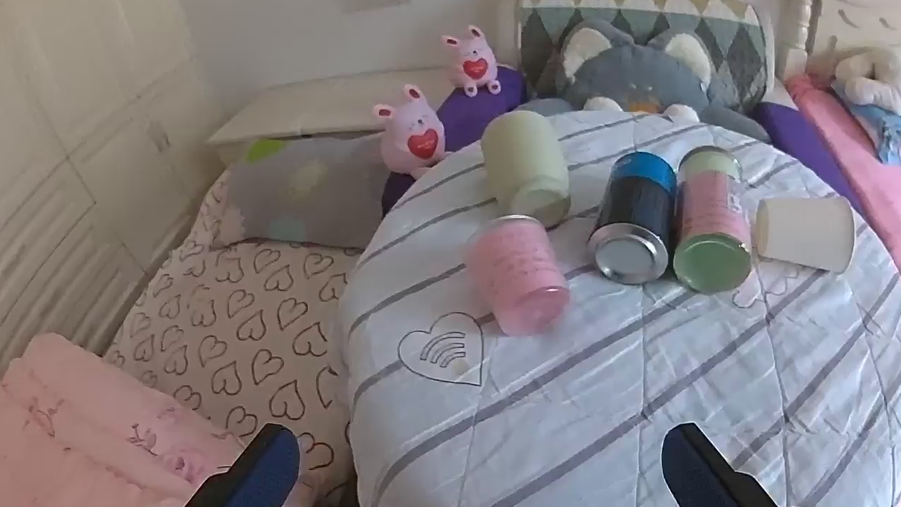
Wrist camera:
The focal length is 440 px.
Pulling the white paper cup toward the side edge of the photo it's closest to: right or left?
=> right
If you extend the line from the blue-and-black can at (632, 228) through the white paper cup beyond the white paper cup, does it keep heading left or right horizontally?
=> right
